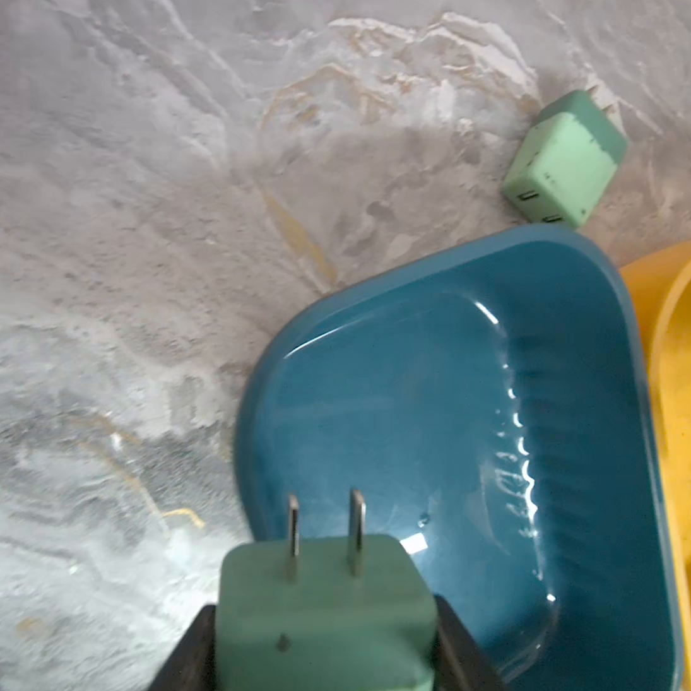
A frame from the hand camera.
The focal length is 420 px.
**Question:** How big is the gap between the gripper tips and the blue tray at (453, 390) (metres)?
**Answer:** 0.145 m.

